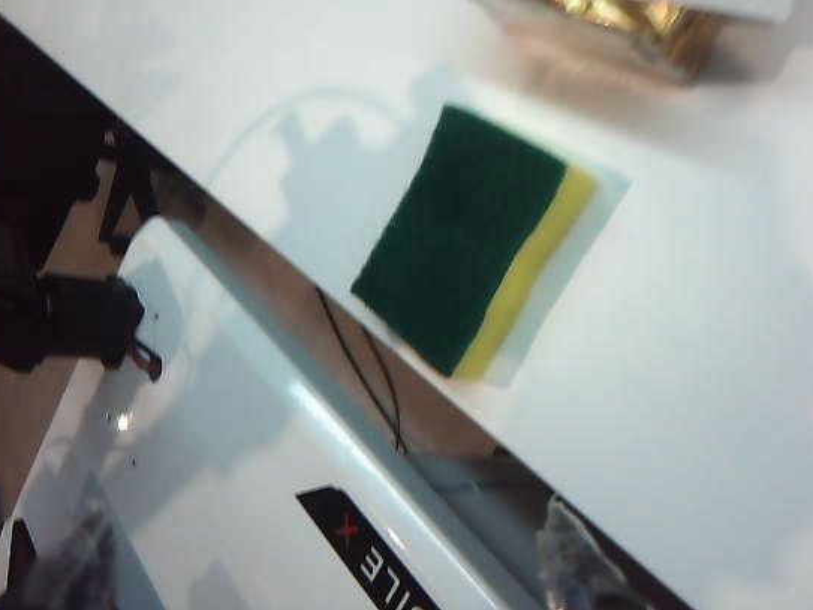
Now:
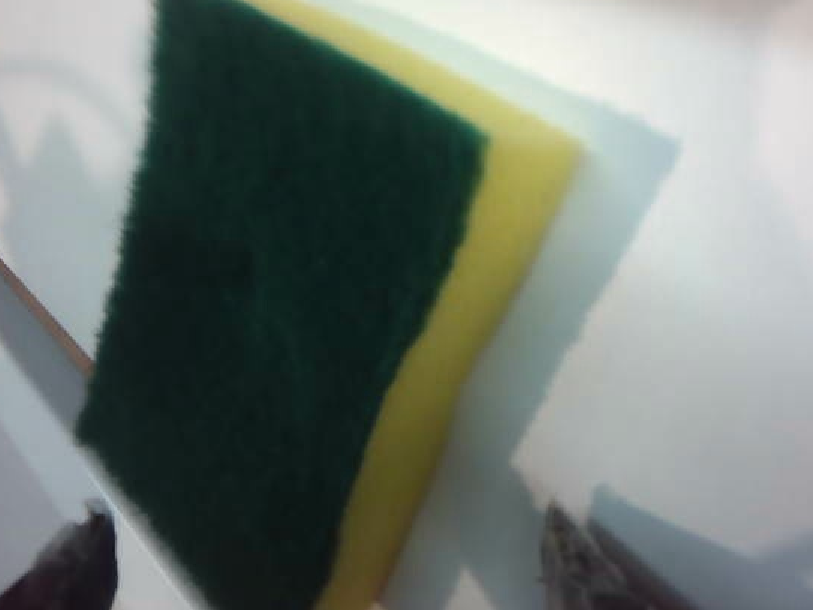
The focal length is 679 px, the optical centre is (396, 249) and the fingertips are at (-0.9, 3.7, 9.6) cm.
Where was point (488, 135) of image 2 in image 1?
[568, 165]
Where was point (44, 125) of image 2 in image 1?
[332, 124]
